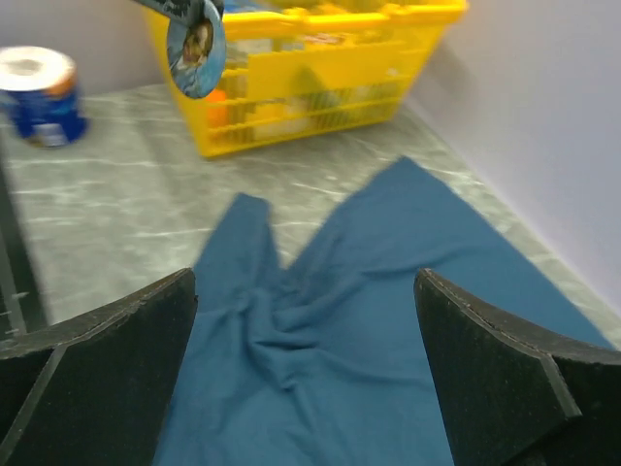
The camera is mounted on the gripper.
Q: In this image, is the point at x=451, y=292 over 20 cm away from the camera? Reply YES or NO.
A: NO
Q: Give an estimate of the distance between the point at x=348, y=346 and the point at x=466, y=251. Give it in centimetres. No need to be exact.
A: 26 cm
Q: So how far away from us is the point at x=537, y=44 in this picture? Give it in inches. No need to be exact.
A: 23 in
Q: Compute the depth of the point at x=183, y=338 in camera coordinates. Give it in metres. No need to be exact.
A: 0.14 m
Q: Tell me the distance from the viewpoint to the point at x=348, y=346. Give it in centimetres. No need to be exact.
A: 48 cm
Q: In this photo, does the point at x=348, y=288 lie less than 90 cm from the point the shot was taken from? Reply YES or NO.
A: YES
